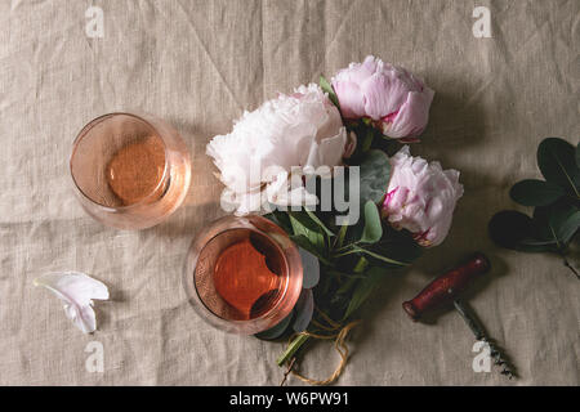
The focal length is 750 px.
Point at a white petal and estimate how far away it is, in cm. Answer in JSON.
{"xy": [76, 295], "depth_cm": 63.9}
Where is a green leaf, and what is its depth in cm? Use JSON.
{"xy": [517, 232], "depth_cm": 63.9}
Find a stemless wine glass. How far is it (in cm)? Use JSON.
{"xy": [130, 170], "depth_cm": 61.9}
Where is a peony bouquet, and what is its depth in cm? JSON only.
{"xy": [340, 191], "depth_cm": 58.2}
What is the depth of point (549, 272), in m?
0.649
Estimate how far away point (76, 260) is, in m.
0.644
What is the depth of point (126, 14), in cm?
65.3
